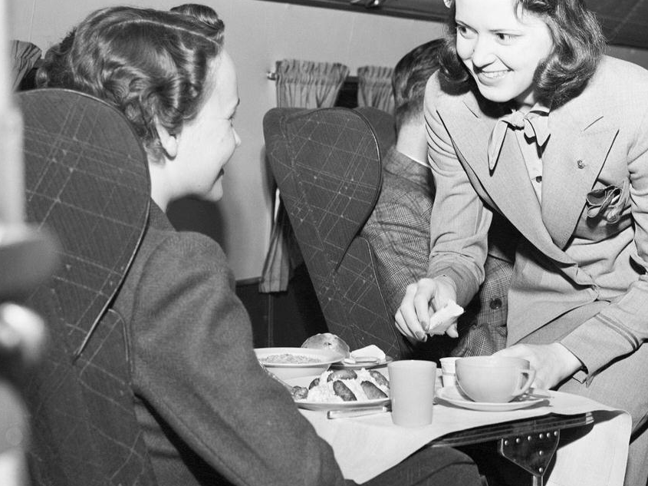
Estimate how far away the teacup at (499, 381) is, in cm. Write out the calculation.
Edges: (455, 377), (534, 377)
Physical span ≈ 12.0 cm
Apparent span = 534 − 455 = 79 px
Focal length ≈ 1060 px
Depth = focal length × physical span / apparent span = 1060 × 12.0 / 79 = 161.0 cm
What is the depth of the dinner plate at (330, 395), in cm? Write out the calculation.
Edges: (292, 397), (386, 393)
Physical span ≈ 14.7 cm
Apparent span = √((386 − 292)² + (397 − 393)²) = 94 px
Depth = focal length × physical span / apparent span = 1060 × 14.7 / 94 = 165.8 cm
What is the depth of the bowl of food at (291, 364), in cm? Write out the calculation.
Edges: (256, 358), (339, 358)
Physical span ≈ 15.2 cm
Apparent span = 339 − 256 = 83 px
Depth = focal length × physical span / apparent span = 1060 × 15.2 / 83 = 194.1 cm
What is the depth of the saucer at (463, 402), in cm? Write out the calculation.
Edges: (436, 395), (548, 404)
Physical span ≈ 17.7 cm
Apparent span = √((548 − 436)² + (404 − 395)²) = 112 px
Depth = focal length × physical span / apparent span = 1060 × 17.7 / 112 = 167.5 cm
